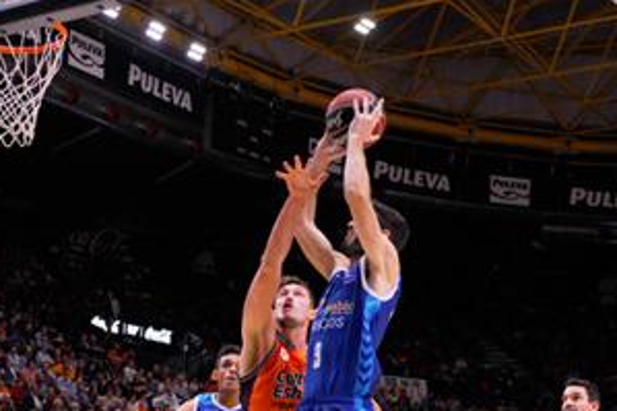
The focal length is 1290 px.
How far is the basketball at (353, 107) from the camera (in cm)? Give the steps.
Edge pixels: (324, 116), (386, 116)
Physical size: about 25.8 cm
Apparent size = 386 - 324 = 62 px
Distance from the camera = focal length * physical size / apparent size = 1290 * 25.8 / 62 = 536.8 cm
